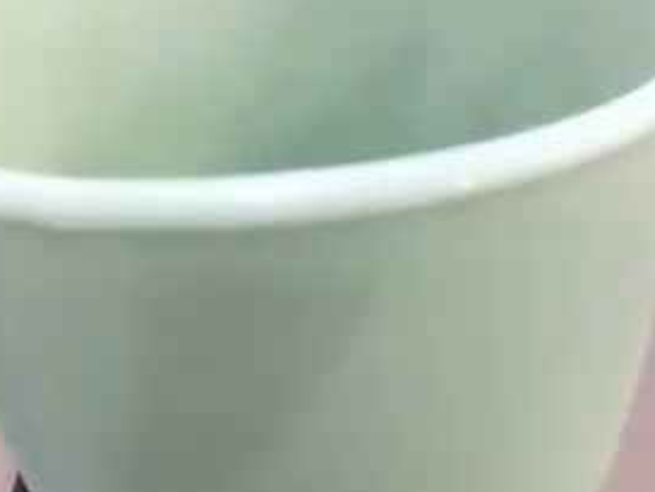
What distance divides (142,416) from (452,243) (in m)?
0.027

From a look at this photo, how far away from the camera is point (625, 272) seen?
6.4cm

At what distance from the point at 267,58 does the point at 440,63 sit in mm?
24

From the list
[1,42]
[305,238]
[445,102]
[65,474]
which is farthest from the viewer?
[445,102]

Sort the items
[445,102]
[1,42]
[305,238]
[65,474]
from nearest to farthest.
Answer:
[305,238]
[65,474]
[1,42]
[445,102]

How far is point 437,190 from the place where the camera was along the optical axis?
0.050m

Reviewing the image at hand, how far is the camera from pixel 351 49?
119 millimetres

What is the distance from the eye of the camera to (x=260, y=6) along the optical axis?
0.380 feet

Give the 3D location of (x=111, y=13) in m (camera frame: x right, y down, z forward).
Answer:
(-0.028, -0.030, 0.108)

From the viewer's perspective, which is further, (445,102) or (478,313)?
(445,102)

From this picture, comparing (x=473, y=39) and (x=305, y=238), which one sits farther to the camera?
(x=473, y=39)

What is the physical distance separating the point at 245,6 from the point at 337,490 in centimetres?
7.3

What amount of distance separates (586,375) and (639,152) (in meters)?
0.021

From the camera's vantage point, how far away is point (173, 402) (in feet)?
0.198

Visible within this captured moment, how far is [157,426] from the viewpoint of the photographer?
0.063m

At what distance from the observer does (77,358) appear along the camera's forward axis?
6.0 centimetres

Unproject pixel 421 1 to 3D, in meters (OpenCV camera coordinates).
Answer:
(0.012, -0.033, 0.112)

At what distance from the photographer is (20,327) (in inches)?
2.35

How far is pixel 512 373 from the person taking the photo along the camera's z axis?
6.3cm

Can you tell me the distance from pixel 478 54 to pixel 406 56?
1.1 cm

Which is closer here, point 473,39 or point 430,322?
point 430,322

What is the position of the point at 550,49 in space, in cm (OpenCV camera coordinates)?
(2.7, -2.4, 10.1)

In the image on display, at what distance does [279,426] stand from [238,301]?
0.040ft
